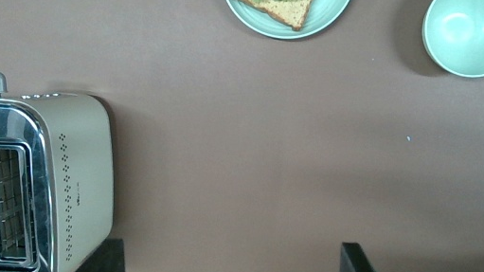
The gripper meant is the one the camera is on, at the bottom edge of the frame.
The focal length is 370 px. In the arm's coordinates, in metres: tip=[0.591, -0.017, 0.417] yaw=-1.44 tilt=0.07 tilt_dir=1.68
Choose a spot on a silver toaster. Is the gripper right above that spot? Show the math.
Silver toaster: pixel (39, 147)
Spot straight below the gripper: (268, 139)
Gap right in the image ~ -0.261 m
Gap up in the image ~ 0.015 m, after correcting for the viewing angle (in raw pixels, the point is below the landing spot)
Image right, in the arm's axes = (cos(yaw), sin(yaw)) = (cos(-1.44), sin(-1.44)) = (0.130, -0.991)
Image up, in the arm's axes = (-sin(yaw), cos(yaw)) = (0.991, 0.130)
Move = gap right * image right + gap up * image up = -0.261 * (0.130, -0.991) + 0.015 * (0.991, 0.130) = (-0.019, 0.261) m
New position = tip + move = (0.591, -0.017) + (-0.019, 0.261) = (0.572, 0.244) m
Distance to move = sqrt((-0.019)**2 + 0.261**2) = 0.262 m
Lined up (within 0.02 m)? 0.262 >= 0.02, so no
